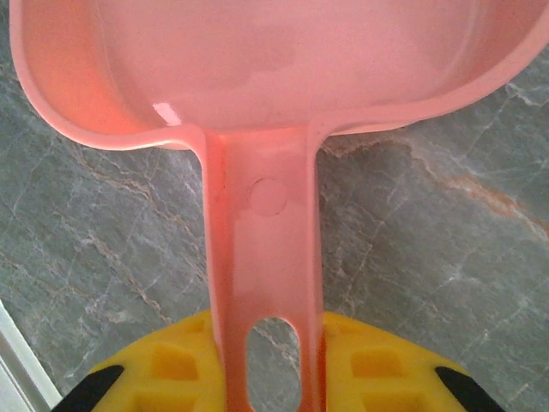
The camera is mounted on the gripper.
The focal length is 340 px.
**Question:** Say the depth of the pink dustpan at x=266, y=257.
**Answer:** around 3.2 inches

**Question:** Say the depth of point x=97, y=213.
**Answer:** around 5.0 inches

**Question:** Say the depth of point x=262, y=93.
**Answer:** around 4.3 inches

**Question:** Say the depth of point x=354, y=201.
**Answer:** around 4.2 inches

